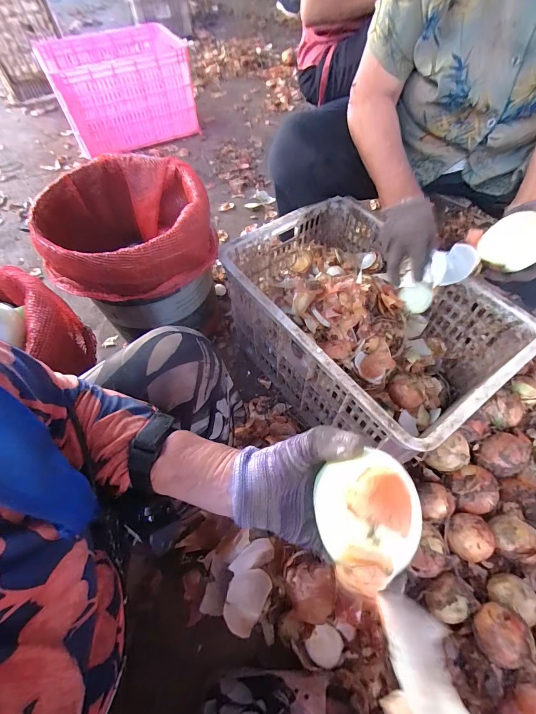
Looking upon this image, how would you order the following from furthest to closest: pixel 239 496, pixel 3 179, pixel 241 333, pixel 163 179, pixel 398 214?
pixel 3 179
pixel 241 333
pixel 163 179
pixel 398 214
pixel 239 496

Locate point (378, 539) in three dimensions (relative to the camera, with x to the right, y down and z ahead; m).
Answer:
(0.068, 0.112, 0.195)

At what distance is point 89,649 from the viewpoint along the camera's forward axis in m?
0.282

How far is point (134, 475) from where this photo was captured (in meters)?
0.286

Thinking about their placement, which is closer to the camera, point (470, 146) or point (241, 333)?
point (470, 146)

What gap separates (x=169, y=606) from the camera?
1.950 ft

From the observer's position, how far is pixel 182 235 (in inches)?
21.40

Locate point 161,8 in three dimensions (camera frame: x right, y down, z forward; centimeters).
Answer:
(-56.9, -186.7, 169.6)

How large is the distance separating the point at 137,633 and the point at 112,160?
2.991ft

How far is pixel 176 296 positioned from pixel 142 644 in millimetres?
640

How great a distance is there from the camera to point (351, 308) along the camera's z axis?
628 millimetres

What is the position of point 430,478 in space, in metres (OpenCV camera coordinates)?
(0.326, 0.244, 0.637)

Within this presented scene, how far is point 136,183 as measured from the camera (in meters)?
0.670

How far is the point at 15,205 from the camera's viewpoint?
1.149m

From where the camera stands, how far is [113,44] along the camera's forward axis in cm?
127.4

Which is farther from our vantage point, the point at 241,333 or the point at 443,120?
the point at 241,333

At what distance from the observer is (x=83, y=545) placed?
0.882 ft

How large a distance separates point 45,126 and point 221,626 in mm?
1989

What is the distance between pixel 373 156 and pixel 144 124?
1162mm

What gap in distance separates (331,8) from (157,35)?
68.0cm

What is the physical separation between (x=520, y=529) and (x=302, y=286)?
60.6cm

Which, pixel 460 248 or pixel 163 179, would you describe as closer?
pixel 460 248

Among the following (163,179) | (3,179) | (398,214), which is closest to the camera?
(398,214)
